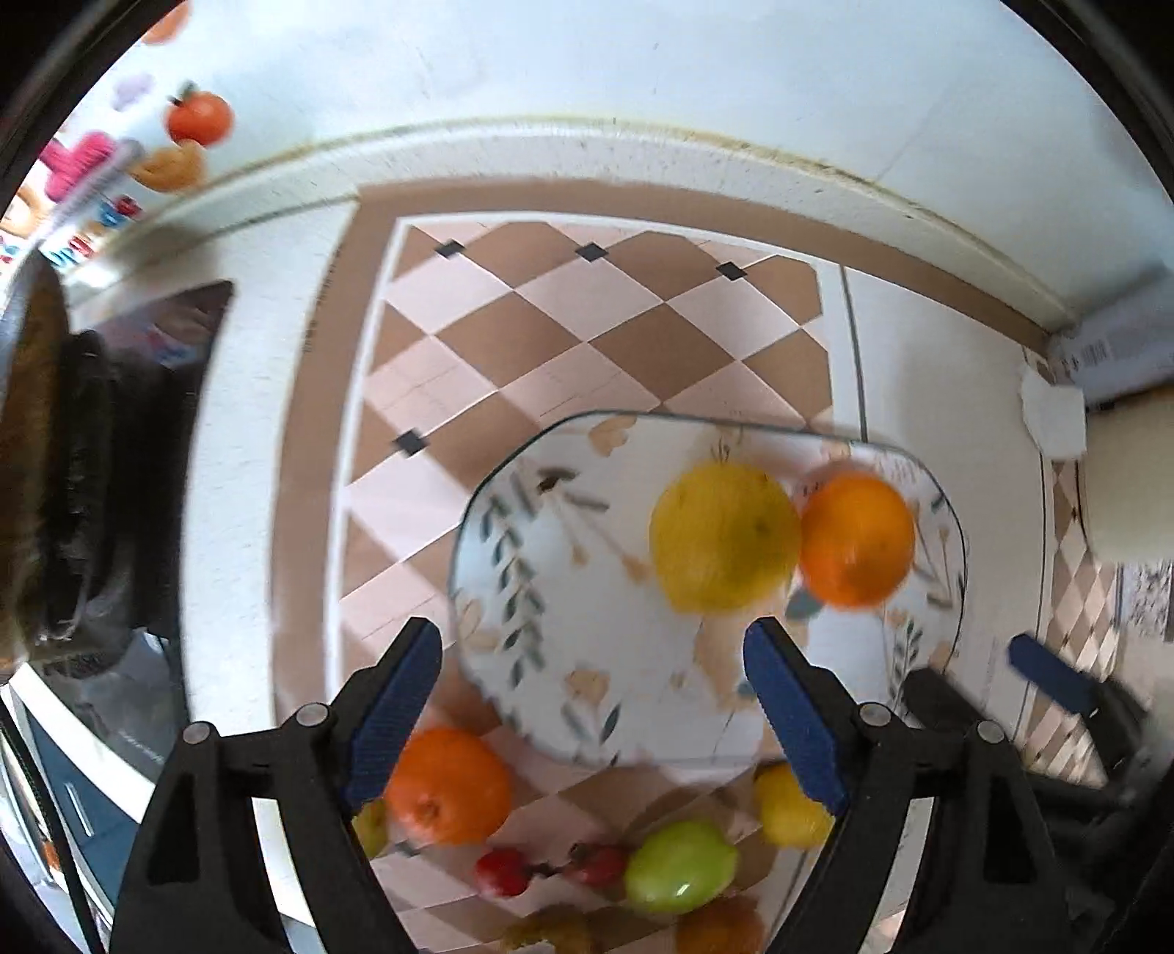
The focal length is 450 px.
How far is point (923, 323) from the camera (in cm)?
23.8
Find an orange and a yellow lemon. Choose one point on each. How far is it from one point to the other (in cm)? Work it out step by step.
Orange: at (855, 540), depth: about 16.6 cm
Yellow lemon: at (723, 536), depth: about 15.4 cm
Offset across the image: about 6.5 cm
Depth offset = 16.6 - 15.4 = 1.2 cm
Straight-line distance = sqrt(offset across the image^2 + depth offset^2) = sqrt(6.5^2 + 1.2^2) = 6.6 cm
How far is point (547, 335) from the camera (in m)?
0.223
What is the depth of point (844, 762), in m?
0.060
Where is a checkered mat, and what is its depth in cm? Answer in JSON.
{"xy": [587, 323], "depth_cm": 22.5}
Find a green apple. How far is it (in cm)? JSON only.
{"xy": [679, 867], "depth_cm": 15.8}
